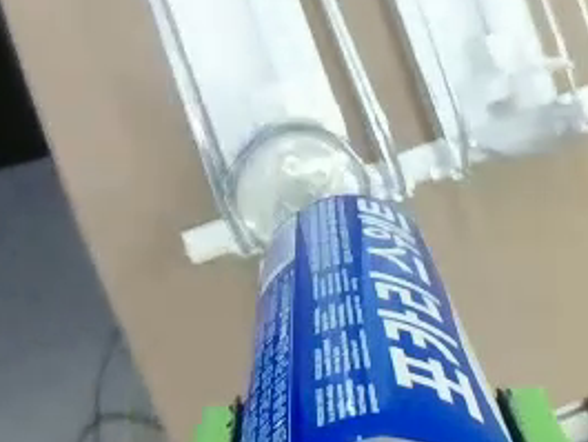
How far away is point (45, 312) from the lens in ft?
4.437

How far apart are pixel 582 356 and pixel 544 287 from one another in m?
0.049

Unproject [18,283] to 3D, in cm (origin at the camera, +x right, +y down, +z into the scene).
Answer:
(-48.2, 10.8, 134.6)

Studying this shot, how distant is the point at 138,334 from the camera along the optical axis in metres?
0.435

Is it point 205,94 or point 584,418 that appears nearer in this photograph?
point 205,94

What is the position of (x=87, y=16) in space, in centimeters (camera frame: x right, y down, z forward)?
(-11.2, -10.9, 41.3)

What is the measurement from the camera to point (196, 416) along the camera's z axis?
44.1 centimetres

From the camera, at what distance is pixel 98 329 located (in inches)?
53.41

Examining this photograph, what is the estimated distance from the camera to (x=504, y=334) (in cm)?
43.9

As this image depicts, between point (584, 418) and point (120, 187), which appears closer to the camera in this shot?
point (120, 187)

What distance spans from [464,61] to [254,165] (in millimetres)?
177

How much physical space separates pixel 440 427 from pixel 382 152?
31.3cm

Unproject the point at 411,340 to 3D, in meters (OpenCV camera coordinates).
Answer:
(0.021, 0.021, 0.140)

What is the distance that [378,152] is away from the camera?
0.420 metres

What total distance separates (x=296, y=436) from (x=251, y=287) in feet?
1.026

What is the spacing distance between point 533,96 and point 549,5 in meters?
0.053

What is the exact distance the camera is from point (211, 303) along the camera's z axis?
433 millimetres

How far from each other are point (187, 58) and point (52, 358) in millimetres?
1071

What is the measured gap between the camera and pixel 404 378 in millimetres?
127

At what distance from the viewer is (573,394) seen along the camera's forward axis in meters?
0.444

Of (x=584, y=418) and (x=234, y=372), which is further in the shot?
(x=584, y=418)
